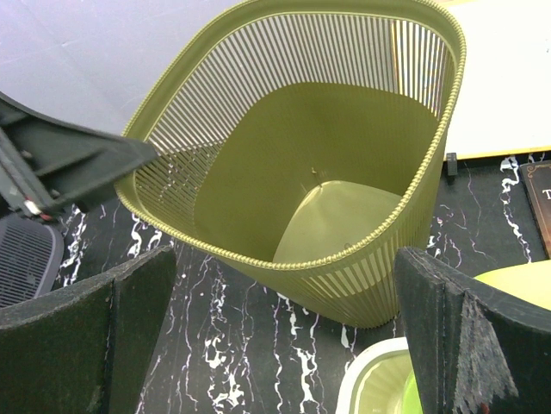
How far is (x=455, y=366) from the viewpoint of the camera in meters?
0.090

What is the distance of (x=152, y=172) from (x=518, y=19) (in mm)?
487

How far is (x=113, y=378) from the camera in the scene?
0.333 feet

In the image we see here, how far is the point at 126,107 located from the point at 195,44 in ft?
1.267

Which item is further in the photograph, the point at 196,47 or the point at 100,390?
the point at 196,47

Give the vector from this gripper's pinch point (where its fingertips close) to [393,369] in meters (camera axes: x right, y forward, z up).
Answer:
(0.088, 0.132, -0.107)

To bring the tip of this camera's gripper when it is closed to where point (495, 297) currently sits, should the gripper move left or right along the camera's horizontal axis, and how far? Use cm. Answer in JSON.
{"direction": "right", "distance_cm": 5.0}

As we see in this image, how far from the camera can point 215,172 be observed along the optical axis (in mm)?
427

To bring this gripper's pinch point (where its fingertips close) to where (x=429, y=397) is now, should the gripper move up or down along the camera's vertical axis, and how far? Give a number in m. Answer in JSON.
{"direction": "down", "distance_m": 0.038}

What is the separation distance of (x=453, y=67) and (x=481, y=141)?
0.271 metres

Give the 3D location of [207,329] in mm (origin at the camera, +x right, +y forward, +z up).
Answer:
(-96, 542, -175)

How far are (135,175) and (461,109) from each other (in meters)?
0.422

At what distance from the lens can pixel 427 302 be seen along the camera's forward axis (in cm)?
10.9

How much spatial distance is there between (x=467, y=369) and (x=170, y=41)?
1.979ft

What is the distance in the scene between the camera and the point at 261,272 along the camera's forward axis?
261 millimetres

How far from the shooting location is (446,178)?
1.705 feet

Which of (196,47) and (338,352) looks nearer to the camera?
(196,47)

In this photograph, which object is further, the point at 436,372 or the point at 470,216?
the point at 470,216

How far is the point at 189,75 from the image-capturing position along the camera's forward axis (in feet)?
1.194

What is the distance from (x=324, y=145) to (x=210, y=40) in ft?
0.647

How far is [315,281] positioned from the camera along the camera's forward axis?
0.258m

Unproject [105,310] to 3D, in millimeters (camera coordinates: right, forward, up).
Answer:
(-43, 98, -26)

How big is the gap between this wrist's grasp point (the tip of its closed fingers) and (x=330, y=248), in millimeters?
392

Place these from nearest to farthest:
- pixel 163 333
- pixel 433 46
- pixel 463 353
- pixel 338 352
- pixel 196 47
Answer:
pixel 463 353 → pixel 433 46 → pixel 196 47 → pixel 338 352 → pixel 163 333

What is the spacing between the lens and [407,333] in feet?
0.423

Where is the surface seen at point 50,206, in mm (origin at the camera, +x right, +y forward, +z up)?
(-145, 252, 0)

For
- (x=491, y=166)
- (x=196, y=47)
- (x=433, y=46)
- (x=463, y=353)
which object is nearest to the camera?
(x=463, y=353)
